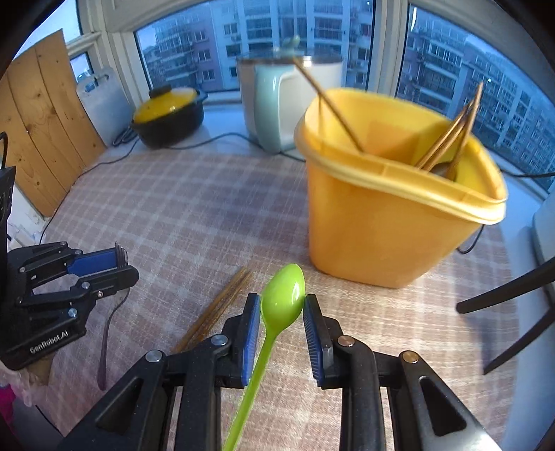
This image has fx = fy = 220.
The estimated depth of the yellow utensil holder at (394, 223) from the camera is 0.110 metres.
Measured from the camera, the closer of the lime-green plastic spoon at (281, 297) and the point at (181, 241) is the lime-green plastic spoon at (281, 297).
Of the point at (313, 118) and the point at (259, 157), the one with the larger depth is the point at (259, 157).
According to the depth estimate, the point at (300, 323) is 0.178 metres from the camera.
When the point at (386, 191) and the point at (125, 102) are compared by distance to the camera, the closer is the point at (386, 191).
